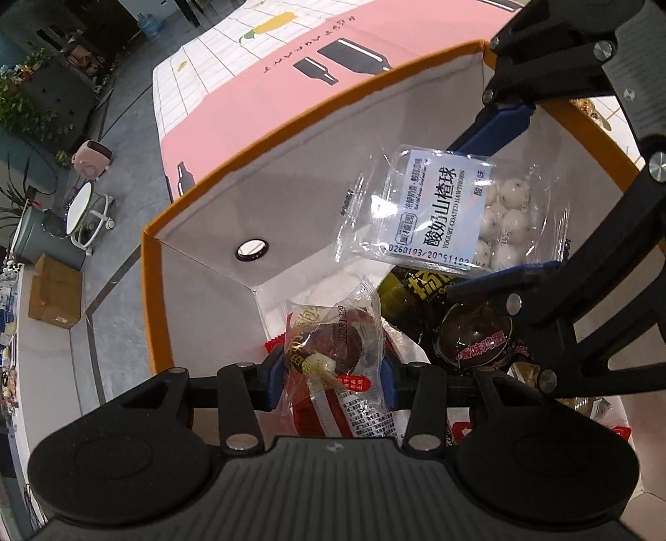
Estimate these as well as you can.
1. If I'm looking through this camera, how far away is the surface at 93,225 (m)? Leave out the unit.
1.103
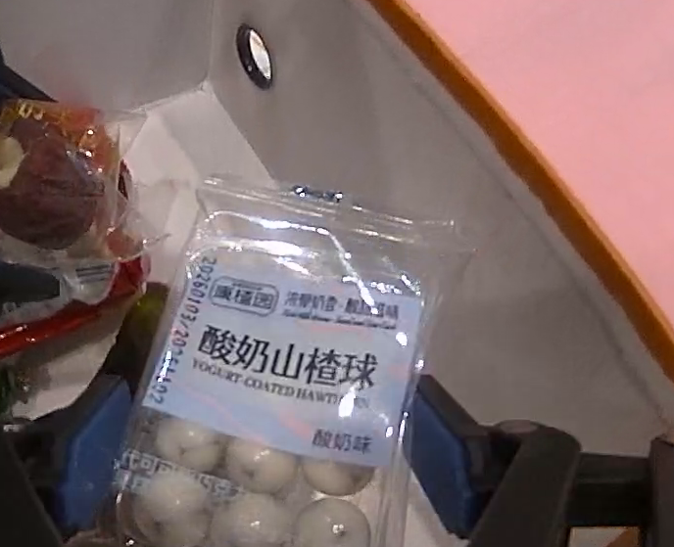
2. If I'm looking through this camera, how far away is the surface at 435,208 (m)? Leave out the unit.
0.182
